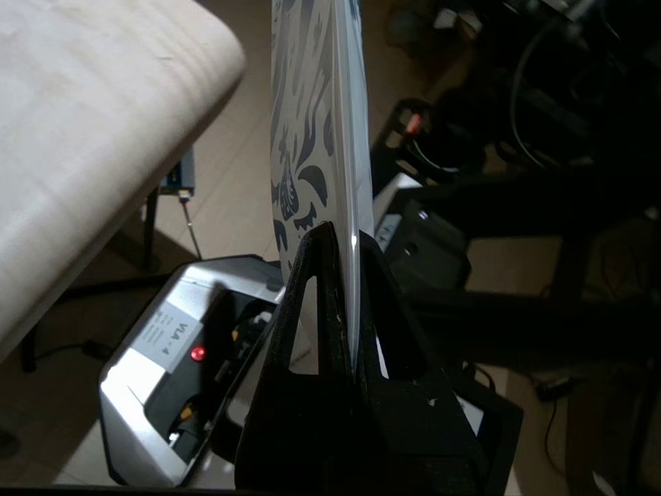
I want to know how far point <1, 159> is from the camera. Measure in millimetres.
282mm.

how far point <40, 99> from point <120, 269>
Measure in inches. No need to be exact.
32in.

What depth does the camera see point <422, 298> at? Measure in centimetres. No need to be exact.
22cm.

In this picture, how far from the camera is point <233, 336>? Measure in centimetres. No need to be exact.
82cm.

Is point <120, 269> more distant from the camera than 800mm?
Yes.

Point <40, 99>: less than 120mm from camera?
No.

